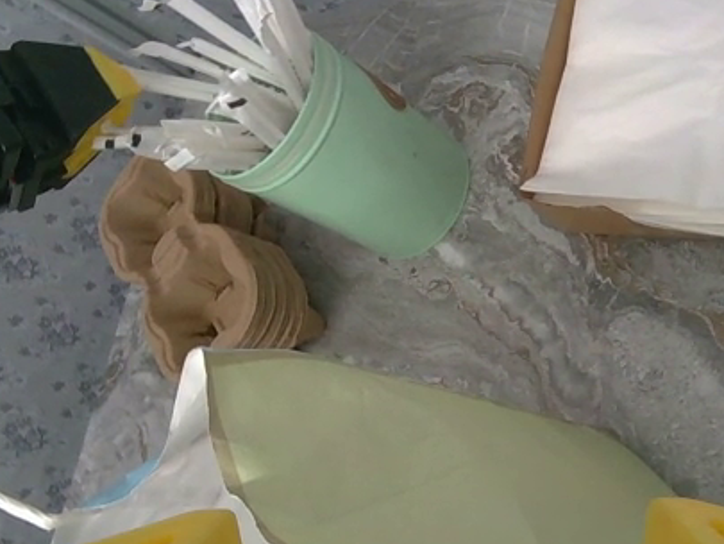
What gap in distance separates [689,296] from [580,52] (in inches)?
6.41

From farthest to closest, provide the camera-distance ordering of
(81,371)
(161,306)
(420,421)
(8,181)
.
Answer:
(81,371), (161,306), (8,181), (420,421)

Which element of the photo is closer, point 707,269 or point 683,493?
point 683,493

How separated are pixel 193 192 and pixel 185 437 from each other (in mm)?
374

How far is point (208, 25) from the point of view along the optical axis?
45.2cm

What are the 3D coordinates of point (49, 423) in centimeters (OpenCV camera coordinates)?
(-34.3, 16.7, 80.5)

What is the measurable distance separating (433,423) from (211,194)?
38.2 centimetres

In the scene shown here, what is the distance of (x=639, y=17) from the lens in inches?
15.65

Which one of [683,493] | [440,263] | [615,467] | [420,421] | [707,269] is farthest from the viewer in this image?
[440,263]

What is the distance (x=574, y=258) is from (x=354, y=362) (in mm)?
188

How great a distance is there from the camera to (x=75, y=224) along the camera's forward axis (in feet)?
2.706

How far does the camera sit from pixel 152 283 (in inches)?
21.79

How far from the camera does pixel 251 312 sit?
0.480 meters

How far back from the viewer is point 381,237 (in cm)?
49.6

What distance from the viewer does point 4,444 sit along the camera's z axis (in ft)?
2.530

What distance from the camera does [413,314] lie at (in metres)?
0.505

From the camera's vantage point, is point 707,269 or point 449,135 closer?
point 707,269

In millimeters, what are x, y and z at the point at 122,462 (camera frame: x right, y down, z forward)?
(-230, 185, 701)

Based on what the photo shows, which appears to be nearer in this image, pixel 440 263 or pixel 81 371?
pixel 440 263

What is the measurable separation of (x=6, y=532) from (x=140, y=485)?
682 mm

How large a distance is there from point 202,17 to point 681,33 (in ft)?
0.948

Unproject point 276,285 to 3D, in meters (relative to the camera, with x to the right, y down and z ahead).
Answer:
(-0.060, 0.009, 0.505)

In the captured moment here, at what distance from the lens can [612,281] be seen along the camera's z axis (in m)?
0.405
